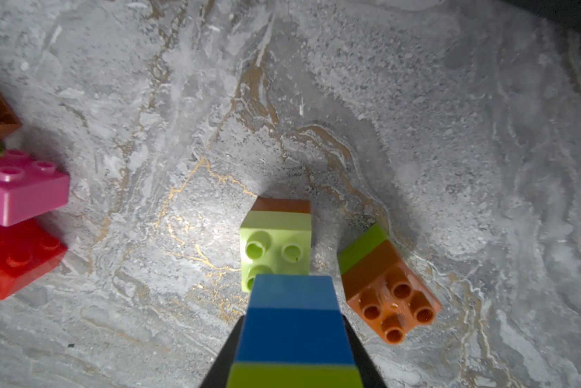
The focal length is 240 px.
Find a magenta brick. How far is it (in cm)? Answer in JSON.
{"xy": [18, 188], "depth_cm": 11.6}
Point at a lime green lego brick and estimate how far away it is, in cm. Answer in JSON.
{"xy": [258, 381], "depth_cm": 5.7}
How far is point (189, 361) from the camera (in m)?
0.18
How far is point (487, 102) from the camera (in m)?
0.12
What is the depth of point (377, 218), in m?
0.14
